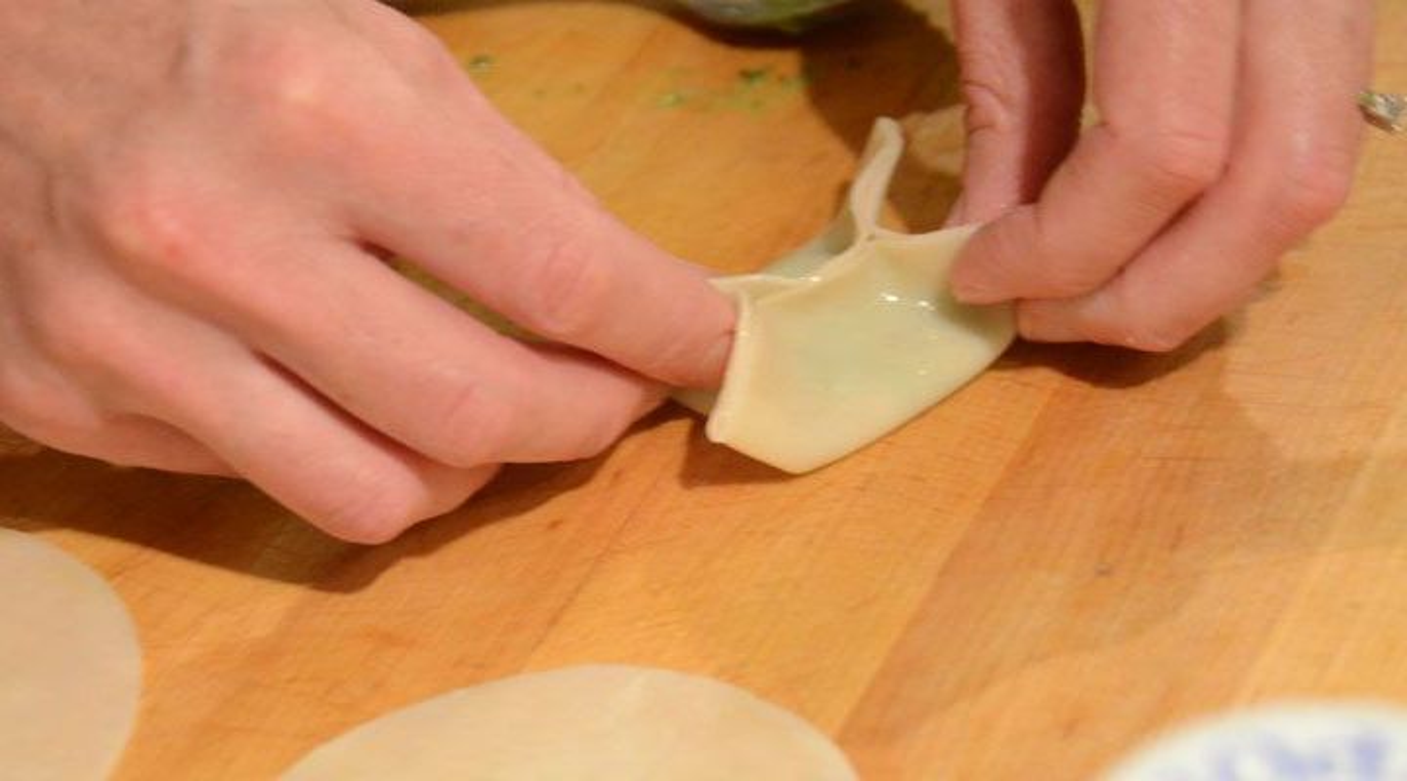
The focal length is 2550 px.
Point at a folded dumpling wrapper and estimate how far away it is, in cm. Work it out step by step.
Pixel: (849, 334)
Edge pixels: (743, 452), (950, 229)
Size in pixels = √((950 - 743)² + (452 - 229)²) = 304 px
True size ≈ 5.2 cm
Distance from the camera = focal length · true size / size in pixels = 2550 · 5.2 / 304 = 43.6 cm
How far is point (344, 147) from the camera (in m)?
0.379
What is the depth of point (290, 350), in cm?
39.0
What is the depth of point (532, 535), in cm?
42.6
